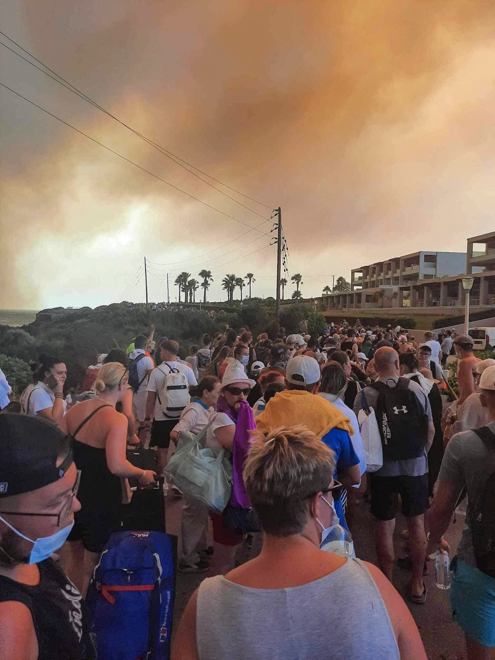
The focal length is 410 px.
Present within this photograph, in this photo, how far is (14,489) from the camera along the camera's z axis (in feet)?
3.95

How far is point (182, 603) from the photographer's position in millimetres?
3311

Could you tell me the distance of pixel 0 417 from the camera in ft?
4.06

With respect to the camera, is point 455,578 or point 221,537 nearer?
point 455,578

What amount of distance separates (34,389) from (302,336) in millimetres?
10974

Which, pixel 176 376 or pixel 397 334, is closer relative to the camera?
pixel 176 376

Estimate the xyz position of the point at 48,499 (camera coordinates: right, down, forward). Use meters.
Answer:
(-0.62, 0.53, 1.28)

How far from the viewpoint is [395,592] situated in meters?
1.21

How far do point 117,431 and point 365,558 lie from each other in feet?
9.16

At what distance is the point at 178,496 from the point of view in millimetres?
5344

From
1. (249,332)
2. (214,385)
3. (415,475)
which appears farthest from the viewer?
(249,332)

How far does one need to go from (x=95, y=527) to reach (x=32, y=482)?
180 centimetres

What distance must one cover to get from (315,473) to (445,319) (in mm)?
40897

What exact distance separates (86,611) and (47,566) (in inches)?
10.2

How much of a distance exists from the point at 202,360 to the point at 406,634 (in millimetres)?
8423

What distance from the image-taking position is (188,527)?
3.81 metres

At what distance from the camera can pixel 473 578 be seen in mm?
2006

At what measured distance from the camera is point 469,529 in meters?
2.07

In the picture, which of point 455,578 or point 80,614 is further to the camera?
point 455,578

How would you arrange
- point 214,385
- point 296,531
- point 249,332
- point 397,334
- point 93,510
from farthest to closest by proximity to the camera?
1. point 397,334
2. point 249,332
3. point 214,385
4. point 93,510
5. point 296,531

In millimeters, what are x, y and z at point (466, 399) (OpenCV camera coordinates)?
(2001, 637, 3783)

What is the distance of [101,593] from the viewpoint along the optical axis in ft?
7.16

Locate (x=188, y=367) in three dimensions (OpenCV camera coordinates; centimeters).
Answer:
(-84, 55, 596)
